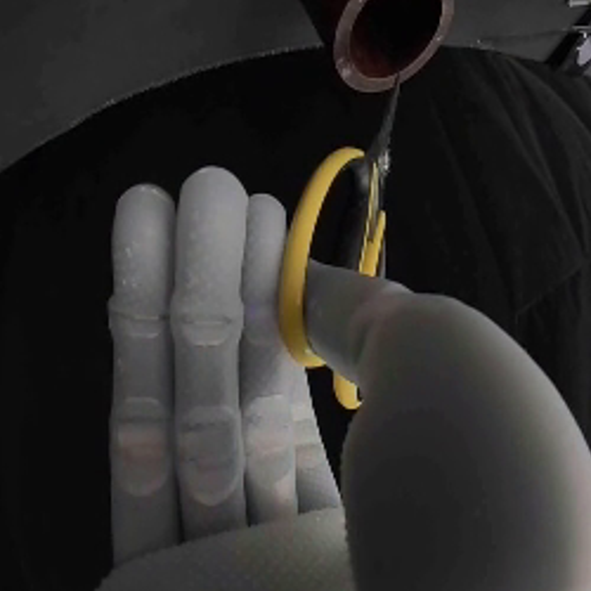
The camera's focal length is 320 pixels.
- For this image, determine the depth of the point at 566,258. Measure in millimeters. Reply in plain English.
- Approximately 697 mm.
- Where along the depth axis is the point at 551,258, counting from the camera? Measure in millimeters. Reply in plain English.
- The camera is 684 mm from the point at 551,258.
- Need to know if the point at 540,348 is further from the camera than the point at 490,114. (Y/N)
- N
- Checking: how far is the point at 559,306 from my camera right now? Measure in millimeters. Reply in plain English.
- Around 651 mm.
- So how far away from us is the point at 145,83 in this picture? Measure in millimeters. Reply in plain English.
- Roughly 278 mm from the viewpoint.
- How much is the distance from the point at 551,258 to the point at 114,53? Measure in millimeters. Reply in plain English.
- 957 mm
